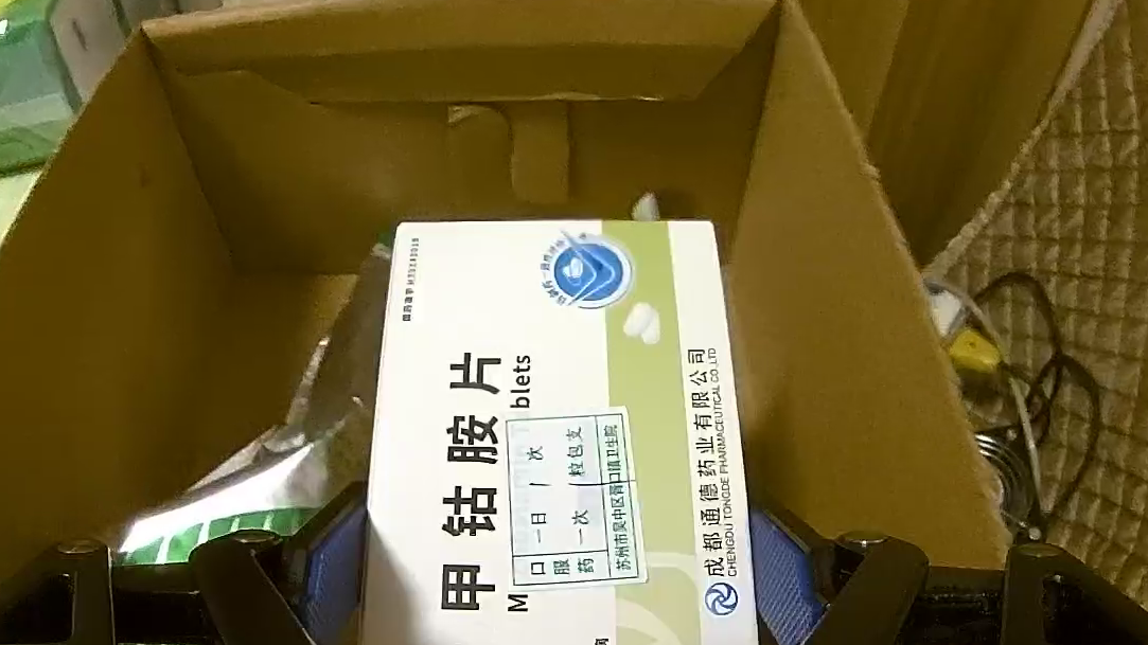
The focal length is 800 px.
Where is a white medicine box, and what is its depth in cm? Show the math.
Pixel: (559, 457)
Edge pixels: (370, 475), (742, 479)
Span in the image = sqrt((742 - 370)**2 + (479 - 475)**2) = 372 px
Real span ~ 6.3 cm
Distance = focal length * real span / span in the image = 800 * 6.3 / 372 = 13.5 cm
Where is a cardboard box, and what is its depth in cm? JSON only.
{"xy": [62, 267], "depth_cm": 18.9}
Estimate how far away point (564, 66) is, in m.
0.240
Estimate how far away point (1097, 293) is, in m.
0.517
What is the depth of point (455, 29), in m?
0.229
